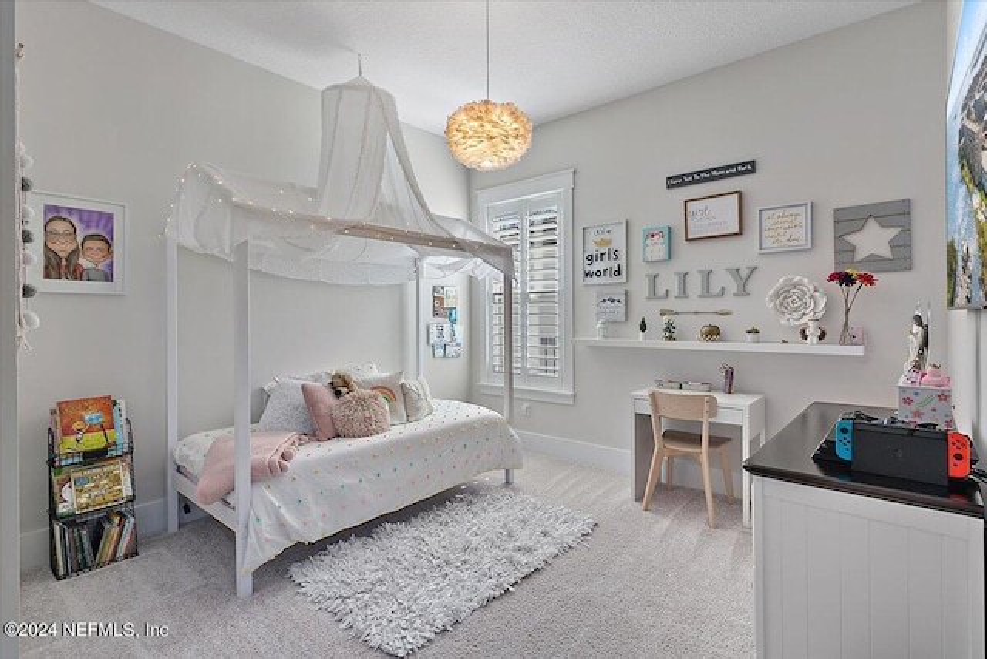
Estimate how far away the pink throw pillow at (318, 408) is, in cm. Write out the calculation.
Edge pixels: (313, 382), (329, 439)
Real size ≈ 36.9 cm
Apparent size = √((329 - 313)² + (439 - 382)²) = 59 px
Focal length ≈ 490 px
Distance from the camera = focal length · real size / apparent size = 490 · 36.9 / 59 = 306.5 cm
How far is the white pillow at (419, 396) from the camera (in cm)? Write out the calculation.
Edge pixels: (413, 378), (419, 420)
Real size ≈ 30.4 cm
Apparent size = √((419 - 413)² + (420 - 378)²) = 42 px
Distance from the camera = focal length · real size / apparent size = 490 · 30.4 / 42 = 354.7 cm
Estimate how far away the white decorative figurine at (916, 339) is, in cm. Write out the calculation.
Edge pixels: (919, 304), (909, 374)
Real size ≈ 29.6 cm
Apparent size = √((919 - 909)² + (374 - 304)²) = 71 px
Distance from the camera = focal length · real size / apparent size = 490 · 29.6 / 71 = 204.3 cm
